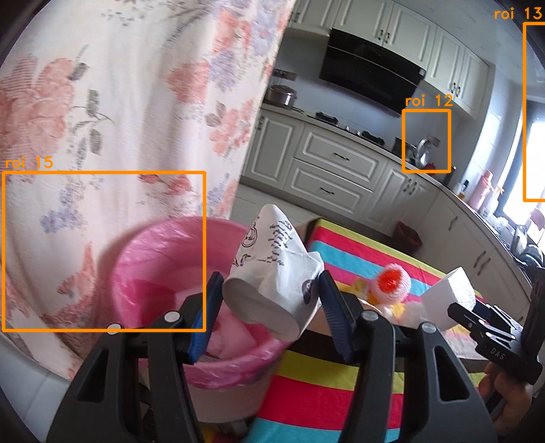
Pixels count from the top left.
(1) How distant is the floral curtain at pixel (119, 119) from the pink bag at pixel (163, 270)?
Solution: 0.251 m
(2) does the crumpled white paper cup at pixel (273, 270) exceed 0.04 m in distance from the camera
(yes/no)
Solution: yes
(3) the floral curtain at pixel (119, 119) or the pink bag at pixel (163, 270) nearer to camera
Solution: the floral curtain
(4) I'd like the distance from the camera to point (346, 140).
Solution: 1.499 m
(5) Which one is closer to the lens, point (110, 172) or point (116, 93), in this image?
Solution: point (116, 93)
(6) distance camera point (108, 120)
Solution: 0.158 m
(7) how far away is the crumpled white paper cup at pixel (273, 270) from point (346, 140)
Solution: 1.670 m
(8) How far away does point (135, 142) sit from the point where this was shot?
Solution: 0.210 m
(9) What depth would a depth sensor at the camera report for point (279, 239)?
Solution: 0.115 m
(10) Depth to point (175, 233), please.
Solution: 0.309 m
